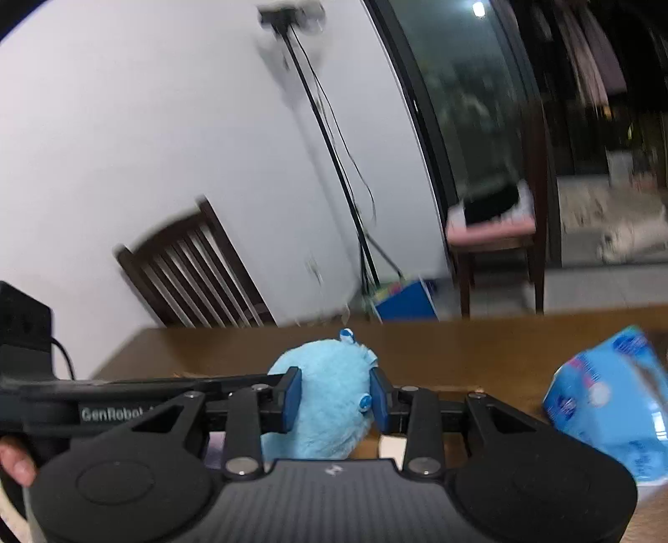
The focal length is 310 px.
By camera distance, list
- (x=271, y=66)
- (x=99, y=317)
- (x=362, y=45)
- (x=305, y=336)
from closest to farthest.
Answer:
(x=305, y=336)
(x=99, y=317)
(x=362, y=45)
(x=271, y=66)

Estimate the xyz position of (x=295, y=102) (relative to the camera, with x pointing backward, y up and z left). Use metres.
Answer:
(-1.400, 1.061, 0.210)

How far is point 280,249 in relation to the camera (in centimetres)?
136.3

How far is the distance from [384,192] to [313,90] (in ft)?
2.122

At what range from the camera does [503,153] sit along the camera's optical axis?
52.13 inches

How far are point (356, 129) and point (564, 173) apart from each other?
2.318 m

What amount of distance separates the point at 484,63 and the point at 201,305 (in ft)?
5.463

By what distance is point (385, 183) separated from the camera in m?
1.498

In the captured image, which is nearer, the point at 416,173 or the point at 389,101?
the point at 389,101

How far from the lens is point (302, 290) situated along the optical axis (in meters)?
1.479

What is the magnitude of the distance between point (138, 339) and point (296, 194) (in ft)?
3.454

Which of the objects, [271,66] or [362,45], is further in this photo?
[271,66]

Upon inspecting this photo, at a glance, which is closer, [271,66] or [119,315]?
[119,315]

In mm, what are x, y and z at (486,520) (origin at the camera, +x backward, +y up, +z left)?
(-39, -38, -26)

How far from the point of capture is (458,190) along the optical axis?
5.002 feet

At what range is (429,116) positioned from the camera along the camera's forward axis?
1.290 metres

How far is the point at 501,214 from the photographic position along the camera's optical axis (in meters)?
1.105

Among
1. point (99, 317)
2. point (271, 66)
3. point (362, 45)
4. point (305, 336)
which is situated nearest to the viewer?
point (305, 336)

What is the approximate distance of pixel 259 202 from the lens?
1252 millimetres

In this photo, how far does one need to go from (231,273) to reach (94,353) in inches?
21.46

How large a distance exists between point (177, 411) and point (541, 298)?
1.414 metres

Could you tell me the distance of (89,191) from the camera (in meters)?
0.627

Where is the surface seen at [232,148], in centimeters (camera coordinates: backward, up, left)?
(-111.4, 63.3, 42.1)
